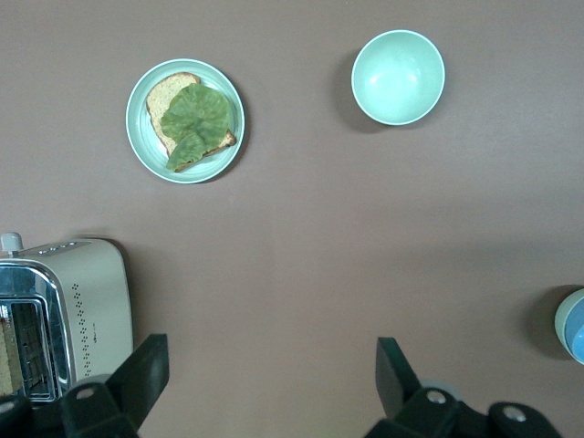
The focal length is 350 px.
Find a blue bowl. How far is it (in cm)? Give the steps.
Location: (398, 77)
Edges: (398, 30), (398, 124)
Apparent size = 124 - 30 = 94 px
True size ≈ 13.5 cm
Distance = focal length × true size / apparent size = 350 × 13.5 / 94 = 50.3 cm
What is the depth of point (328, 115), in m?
0.583
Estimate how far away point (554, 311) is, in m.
0.600
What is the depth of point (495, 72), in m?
0.556
